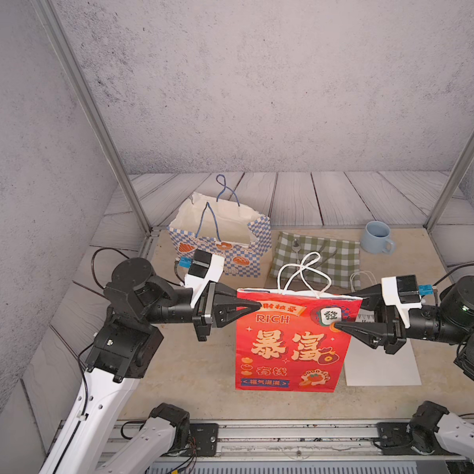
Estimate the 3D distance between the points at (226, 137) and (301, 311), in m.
0.70
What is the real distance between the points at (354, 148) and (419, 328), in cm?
72.0
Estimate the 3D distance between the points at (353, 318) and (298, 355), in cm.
12.9
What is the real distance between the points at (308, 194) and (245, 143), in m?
0.31
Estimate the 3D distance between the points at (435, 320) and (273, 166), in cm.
76.9
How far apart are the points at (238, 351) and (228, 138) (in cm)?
71.1
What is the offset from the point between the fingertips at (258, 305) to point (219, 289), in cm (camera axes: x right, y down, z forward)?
-6.4, -2.8, -1.3
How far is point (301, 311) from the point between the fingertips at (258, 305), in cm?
7.3
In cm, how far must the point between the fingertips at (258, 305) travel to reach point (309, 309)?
8.6
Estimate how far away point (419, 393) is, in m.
0.82
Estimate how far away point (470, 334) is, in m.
0.42
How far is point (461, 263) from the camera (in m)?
1.08
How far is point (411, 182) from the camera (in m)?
1.12
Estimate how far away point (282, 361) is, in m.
0.57
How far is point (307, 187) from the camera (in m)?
1.13
